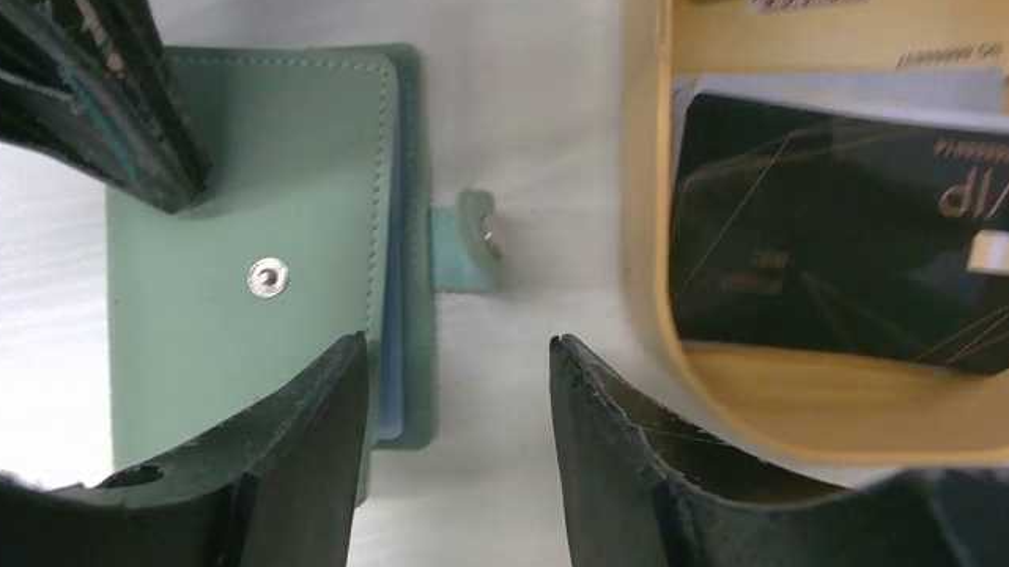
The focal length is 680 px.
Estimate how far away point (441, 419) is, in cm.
17.9
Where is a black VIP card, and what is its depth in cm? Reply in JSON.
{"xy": [858, 227], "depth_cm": 15.2}
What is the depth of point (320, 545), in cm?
9.9
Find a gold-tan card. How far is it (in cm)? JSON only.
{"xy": [920, 8], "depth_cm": 16.2}
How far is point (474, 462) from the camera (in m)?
0.180
